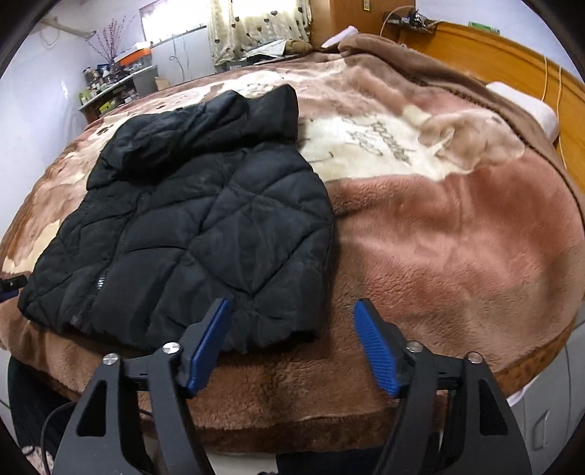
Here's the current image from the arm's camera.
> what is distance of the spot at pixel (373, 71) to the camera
488 mm
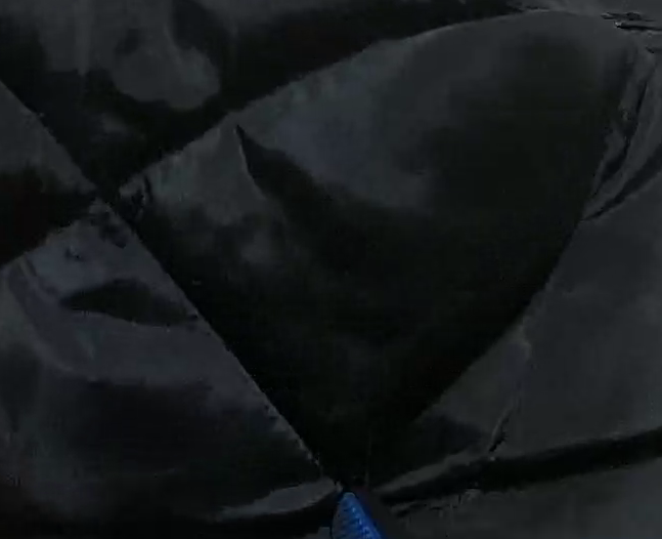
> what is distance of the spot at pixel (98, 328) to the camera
97 mm
